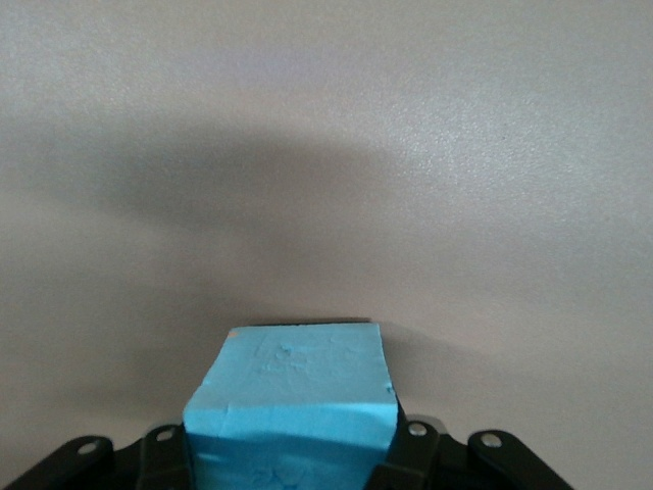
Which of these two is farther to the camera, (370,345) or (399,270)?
(399,270)

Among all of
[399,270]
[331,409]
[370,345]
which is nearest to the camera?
[331,409]

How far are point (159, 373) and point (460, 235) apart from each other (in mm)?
145

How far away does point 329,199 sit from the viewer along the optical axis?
0.158 meters

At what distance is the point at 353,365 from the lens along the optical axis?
0.128 metres

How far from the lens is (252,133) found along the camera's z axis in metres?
0.153

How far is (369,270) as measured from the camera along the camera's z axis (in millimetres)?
163

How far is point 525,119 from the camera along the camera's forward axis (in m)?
0.148

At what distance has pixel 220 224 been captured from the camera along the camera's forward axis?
0.531 ft

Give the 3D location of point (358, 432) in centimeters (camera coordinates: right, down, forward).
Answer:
(0.8, 5.1, 10.8)

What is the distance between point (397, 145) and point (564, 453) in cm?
15.8

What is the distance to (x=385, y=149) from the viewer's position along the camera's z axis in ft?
0.501

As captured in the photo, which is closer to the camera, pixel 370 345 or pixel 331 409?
pixel 331 409

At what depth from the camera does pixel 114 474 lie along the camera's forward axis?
10.2cm

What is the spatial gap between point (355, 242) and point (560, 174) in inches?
3.29

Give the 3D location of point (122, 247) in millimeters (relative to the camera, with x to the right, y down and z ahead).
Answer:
(-87, 0, 166)

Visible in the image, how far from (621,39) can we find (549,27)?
2.6cm

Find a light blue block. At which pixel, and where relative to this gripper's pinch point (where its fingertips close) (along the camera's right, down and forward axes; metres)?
(290, 403), offset (0.000, -0.017, -0.056)
